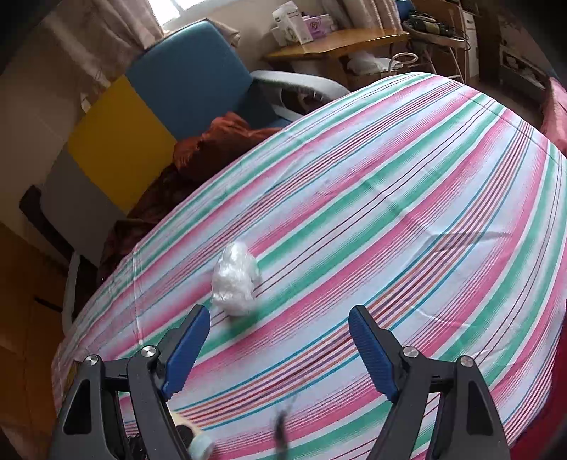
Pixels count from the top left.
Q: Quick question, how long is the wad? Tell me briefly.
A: Approximately 0.074 m.
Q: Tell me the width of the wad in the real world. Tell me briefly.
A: The wad: about 0.049 m.
